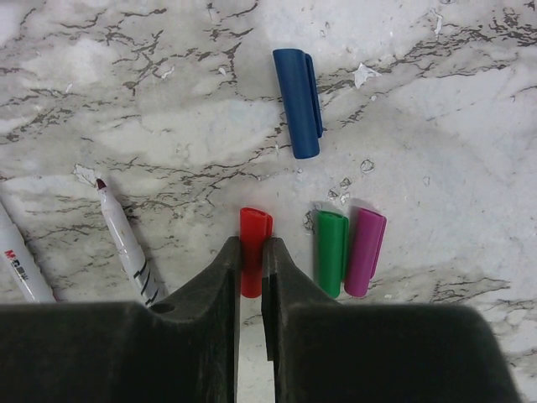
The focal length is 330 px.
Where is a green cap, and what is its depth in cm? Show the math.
Pixel: (331, 252)
Endpoints: (315, 254), (347, 254)
Span in the image = 347 - 315 = 32 px
True span: about 1.5 cm
Depth = focal length * true span / span in the image = 330 * 1.5 / 32 = 15.5 cm
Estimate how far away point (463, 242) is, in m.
0.158
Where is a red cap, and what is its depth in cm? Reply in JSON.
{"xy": [255, 222], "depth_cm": 14.3}
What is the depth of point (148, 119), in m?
0.134
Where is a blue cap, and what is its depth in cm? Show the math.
Pixel: (298, 101)
Endpoints: (291, 49), (311, 157)
Span in the image = sqrt((311 - 291)^2 + (157 - 49)^2) = 110 px
True span: about 4.1 cm
Depth = focal length * true span / span in the image = 330 * 4.1 / 110 = 12.3 cm
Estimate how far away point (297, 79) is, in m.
0.123
